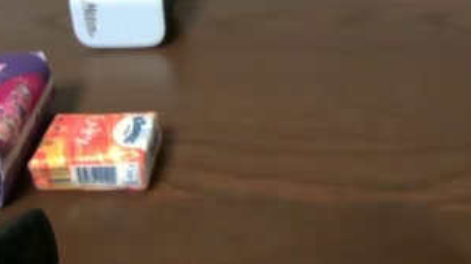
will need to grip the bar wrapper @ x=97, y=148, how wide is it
Probably around 5.0 cm.

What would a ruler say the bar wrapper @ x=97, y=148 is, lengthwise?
It's about 7.3 cm long.

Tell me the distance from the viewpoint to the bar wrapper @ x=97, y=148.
Approximately 31.5 cm.

